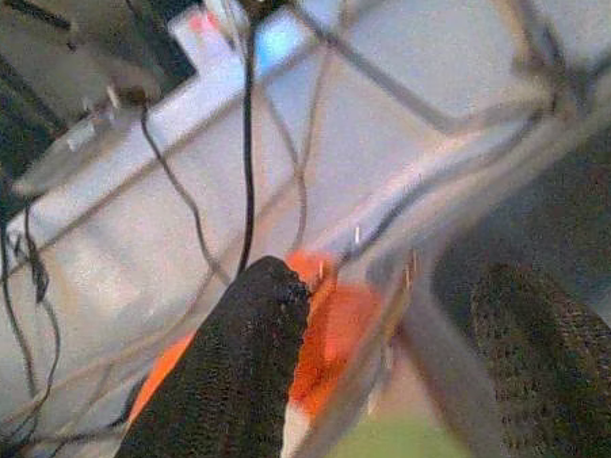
Query: Does point <541, 343> lie farther from the camera than point <492, 31>? (yes/no)
Result: No
Query: Between point <515, 209> and point <557, 323>, what's closest to the camera?
Result: Point <557, 323>
Query: Judging from the image, how far is point <541, 343> from point <122, 122>?
Result: 0.492 m
Query: Please report the distance between the lens and point <122, 122>.
Result: 0.510 m
Query: How far into the scene is point <102, 431>, counting from the camera?
Result: 0.581 m
Query: Distance, point <515, 209> to point <557, 323>?
Result: 0.430 m
Query: How far from the camera would you say point <510, 218> is?
Result: 0.474 m
